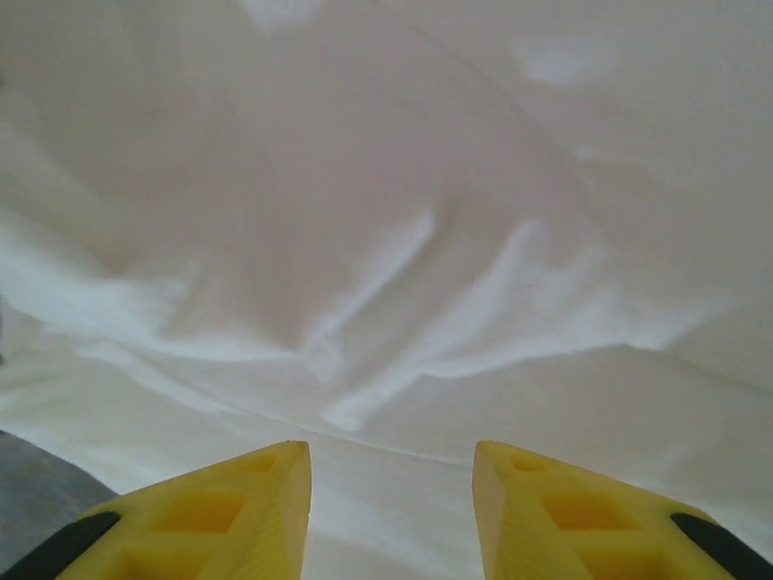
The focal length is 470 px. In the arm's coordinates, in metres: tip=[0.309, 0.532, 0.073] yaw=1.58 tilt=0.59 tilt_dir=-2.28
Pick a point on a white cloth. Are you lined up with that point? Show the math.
White cloth: at (388, 232)
Going straight down, the gripper lands at: (468, 397)
Error right in the image ~ -0.025 m
Error up in the image ~ 0.047 m
Image right, in the arm's axes = (cos(yaw), sin(yaw)) = (cos(1.58), sin(1.58)) = (-0.009, 1.000)
Image up, in the arm's axes = (-sin(yaw), cos(yaw)) = (-1.000, -0.009)
Move = error right * image right + error up * image up = -0.025 * (-0.009, 1.000) + 0.047 * (-1.000, -0.009) = (-0.047, -0.025) m
Target = tip + move = (0.309, 0.532) + (-0.047, -0.025) = (0.262, 0.507) m
Length of the move = sqrt((-0.047)**2 + (-0.025)**2) = 0.053 m
Lined up (within 0.02 m)? 0.053 >= 0.02, so no
